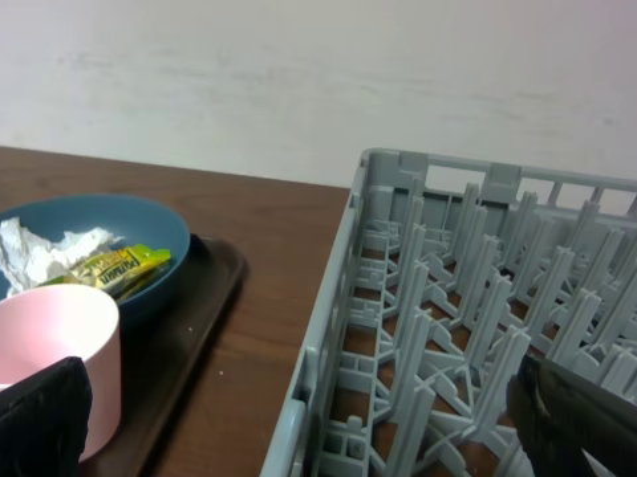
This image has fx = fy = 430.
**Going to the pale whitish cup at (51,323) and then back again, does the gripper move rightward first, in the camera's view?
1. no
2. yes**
1. no

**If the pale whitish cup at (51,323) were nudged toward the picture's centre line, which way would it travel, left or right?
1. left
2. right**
2. right

